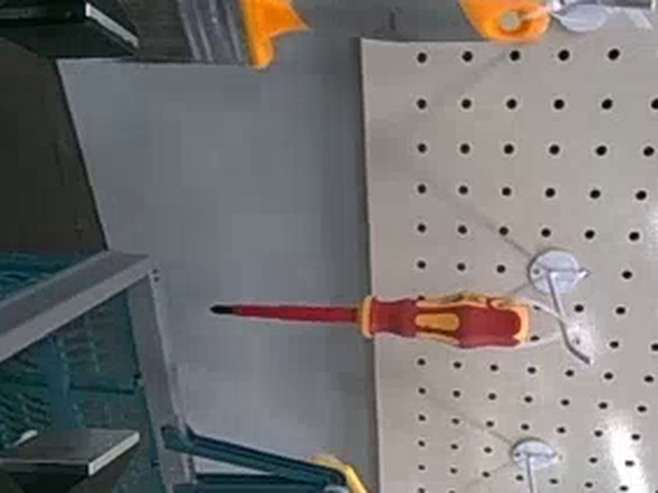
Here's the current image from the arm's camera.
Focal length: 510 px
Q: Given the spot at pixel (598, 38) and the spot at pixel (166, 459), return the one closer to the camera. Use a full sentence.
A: The nearer to the camera, of the spot at pixel (598, 38) and the spot at pixel (166, 459), is the spot at pixel (598, 38).
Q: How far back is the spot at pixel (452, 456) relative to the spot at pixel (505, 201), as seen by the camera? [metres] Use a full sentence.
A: The spot at pixel (452, 456) is farther from the camera than the spot at pixel (505, 201) by 0.101 metres.
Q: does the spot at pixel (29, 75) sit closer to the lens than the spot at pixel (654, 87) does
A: No.
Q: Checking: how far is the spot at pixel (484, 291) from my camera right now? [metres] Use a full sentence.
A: The camera is separated from the spot at pixel (484, 291) by 0.365 metres.
